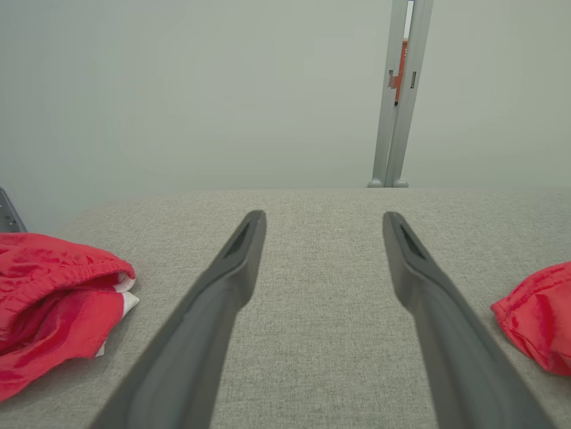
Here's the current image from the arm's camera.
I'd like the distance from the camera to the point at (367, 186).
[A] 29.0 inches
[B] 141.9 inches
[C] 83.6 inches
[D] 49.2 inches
A
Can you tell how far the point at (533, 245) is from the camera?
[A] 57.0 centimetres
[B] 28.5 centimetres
B
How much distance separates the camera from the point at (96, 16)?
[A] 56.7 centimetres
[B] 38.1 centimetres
A
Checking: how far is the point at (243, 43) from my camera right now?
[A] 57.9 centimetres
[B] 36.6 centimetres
A
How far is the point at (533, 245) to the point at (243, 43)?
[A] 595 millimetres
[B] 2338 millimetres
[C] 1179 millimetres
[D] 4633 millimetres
A
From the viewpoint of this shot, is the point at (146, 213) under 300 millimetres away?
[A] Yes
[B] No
B
